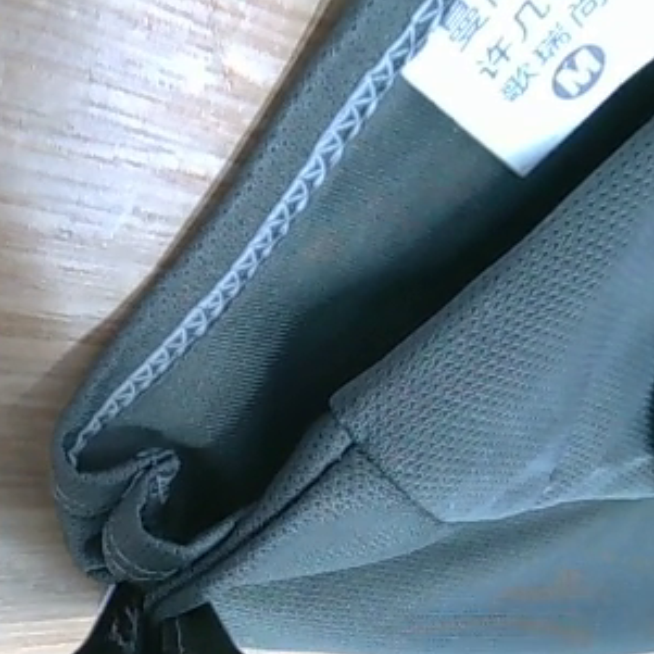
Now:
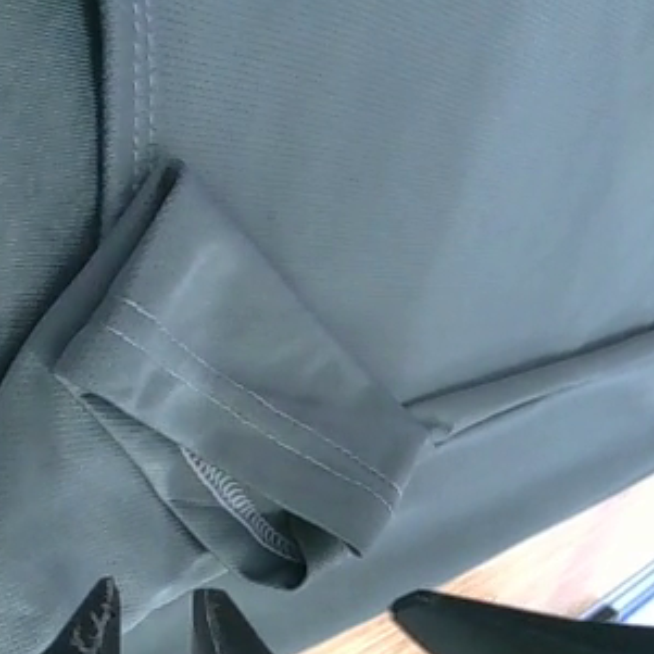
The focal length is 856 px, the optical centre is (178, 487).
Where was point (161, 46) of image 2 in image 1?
out of view
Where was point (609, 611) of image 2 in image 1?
out of view
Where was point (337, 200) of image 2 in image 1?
out of view
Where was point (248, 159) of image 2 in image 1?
out of view
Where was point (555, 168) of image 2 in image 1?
out of view
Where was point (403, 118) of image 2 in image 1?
out of view
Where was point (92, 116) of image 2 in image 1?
out of view
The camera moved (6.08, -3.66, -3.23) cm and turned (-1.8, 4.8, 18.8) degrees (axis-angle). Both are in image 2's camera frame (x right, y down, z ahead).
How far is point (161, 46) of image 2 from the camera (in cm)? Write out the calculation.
Same point in image 1: out of view, so can't triangulate
Estimated depth: about 14.4 cm
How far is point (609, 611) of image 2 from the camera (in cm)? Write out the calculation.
Same point in image 1: out of view, so can't triangulate
Estimated depth: about 65.1 cm
